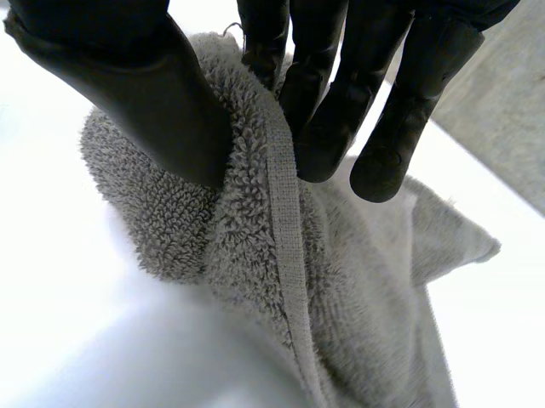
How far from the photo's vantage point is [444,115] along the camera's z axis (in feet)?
2.07

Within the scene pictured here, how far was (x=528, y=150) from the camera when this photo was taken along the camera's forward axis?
552 mm

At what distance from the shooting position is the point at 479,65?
575 mm

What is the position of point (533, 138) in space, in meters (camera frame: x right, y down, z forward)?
(0.432, -0.102, 0.544)

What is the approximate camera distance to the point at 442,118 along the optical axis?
63.5 cm

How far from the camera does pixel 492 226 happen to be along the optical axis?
0.44 m

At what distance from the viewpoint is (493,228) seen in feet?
1.43

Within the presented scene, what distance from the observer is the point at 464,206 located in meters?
0.44

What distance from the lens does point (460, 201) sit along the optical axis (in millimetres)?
450

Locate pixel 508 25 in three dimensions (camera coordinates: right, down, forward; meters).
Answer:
(0.386, -0.285, 0.537)

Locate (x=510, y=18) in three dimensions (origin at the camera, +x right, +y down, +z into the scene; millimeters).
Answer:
(387, -294, 534)

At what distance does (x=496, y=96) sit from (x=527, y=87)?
0.142 ft

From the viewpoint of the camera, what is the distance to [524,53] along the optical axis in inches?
20.87
